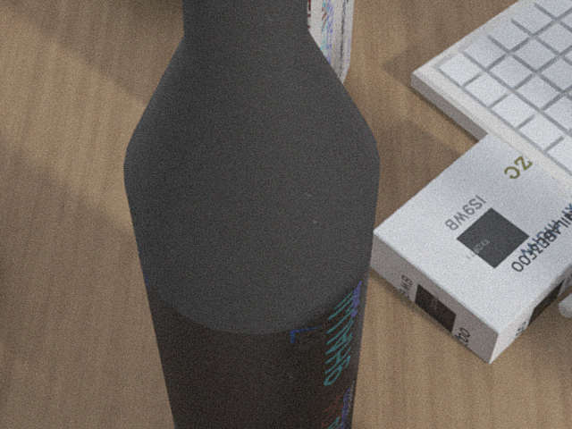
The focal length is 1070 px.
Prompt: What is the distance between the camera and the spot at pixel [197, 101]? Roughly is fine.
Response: about 0.27 m

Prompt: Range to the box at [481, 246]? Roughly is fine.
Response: about 0.49 m

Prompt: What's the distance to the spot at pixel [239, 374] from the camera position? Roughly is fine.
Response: about 0.35 m

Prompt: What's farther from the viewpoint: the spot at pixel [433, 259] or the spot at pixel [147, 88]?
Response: the spot at pixel [147, 88]

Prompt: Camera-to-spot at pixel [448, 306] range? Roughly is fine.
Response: about 0.48 m

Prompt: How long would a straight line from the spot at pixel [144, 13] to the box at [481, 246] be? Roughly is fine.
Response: about 0.25 m

